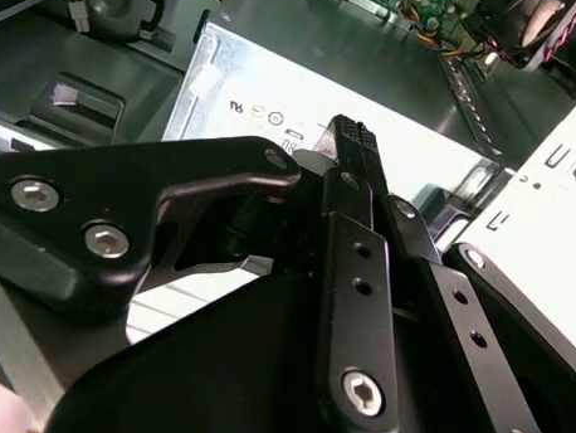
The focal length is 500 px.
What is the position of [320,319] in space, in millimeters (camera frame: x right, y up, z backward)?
(5, -15, -75)

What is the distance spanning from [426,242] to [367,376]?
0.054 meters

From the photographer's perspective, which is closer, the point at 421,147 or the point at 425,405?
the point at 425,405

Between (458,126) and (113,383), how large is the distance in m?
0.202

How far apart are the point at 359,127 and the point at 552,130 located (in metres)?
0.083

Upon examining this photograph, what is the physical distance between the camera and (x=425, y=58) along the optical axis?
290 mm

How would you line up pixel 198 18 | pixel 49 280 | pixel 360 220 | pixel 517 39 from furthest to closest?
pixel 198 18, pixel 517 39, pixel 360 220, pixel 49 280

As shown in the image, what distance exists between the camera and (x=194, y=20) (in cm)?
33.5

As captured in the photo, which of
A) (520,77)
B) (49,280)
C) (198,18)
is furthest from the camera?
(198,18)

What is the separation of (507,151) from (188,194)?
0.181 meters

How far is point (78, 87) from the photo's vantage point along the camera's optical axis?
8.43 inches

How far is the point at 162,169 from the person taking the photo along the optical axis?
0.093m

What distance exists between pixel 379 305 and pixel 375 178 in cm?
6.1

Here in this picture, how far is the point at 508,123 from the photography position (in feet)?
0.803

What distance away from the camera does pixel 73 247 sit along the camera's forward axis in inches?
2.73

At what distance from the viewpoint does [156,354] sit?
6.8 centimetres

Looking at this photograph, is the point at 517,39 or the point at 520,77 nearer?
the point at 517,39

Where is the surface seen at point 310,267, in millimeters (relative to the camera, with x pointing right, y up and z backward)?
(4, -9, -95)

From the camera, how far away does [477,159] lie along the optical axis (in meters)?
0.212

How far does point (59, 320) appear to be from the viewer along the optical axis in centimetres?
7.1

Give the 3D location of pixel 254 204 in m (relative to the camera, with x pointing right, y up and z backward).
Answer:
(-0.007, 0.003, -0.110)

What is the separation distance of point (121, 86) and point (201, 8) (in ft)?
0.252

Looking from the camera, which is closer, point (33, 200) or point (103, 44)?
point (33, 200)
